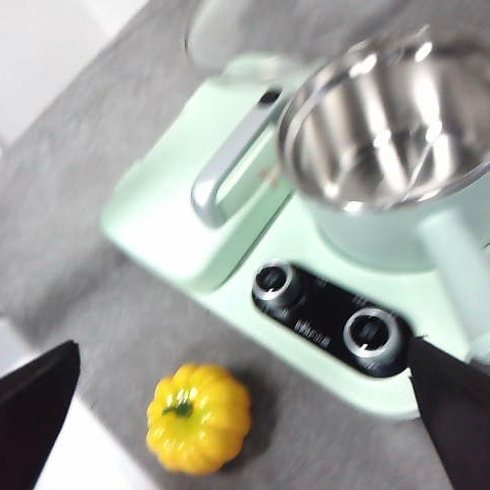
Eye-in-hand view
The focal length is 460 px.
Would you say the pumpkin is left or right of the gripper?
left
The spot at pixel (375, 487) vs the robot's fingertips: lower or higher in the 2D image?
Lower.
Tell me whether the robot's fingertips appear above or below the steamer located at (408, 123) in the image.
Below.
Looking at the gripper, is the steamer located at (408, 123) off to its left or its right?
right
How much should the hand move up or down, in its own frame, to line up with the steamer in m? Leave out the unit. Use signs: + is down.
-0.035
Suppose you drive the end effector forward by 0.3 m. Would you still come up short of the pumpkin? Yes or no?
No.
